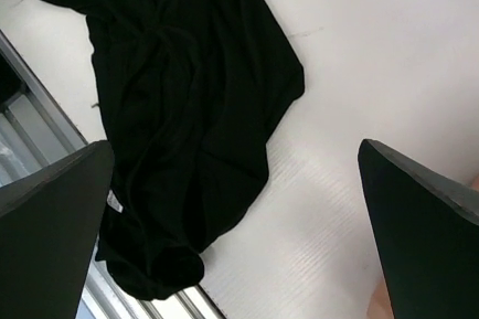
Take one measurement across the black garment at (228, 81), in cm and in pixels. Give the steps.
True size ≈ 20.0 cm
Edge pixels: (102, 116), (298, 62)
Apparent size = sqrt((298 - 102)^2 + (116 - 62)^2) = 203 px
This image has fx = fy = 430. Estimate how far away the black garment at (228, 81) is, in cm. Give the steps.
Distance = focal length * true size / apparent size = 430 * 20.0 / 203 = 42.4 cm
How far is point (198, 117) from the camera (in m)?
0.377
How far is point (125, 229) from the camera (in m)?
0.383
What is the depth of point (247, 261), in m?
0.390
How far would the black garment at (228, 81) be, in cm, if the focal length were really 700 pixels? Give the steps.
Distance = focal length * true size / apparent size = 700 * 20.0 / 203 = 69.0 cm
